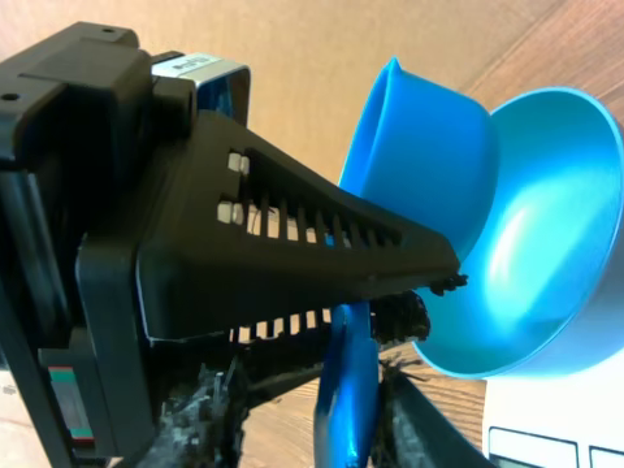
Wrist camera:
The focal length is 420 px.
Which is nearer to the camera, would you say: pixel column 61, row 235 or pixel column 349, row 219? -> pixel column 61, row 235
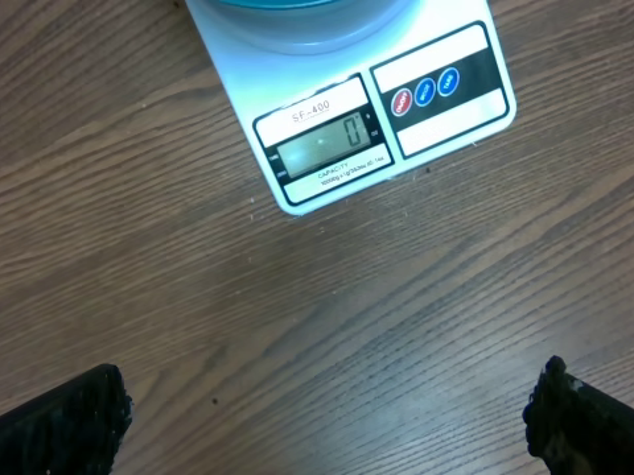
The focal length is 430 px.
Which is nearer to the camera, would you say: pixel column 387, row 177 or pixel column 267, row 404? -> pixel column 387, row 177
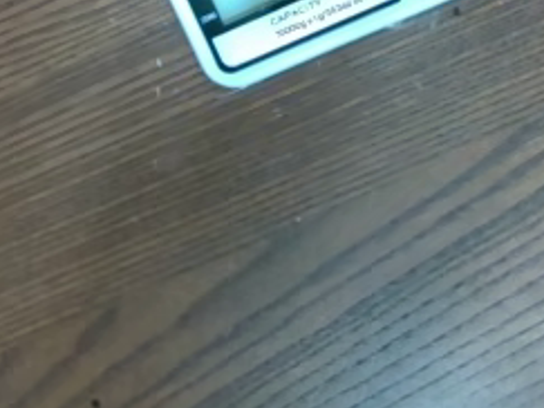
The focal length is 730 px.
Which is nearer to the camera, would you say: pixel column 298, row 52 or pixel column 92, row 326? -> pixel column 298, row 52
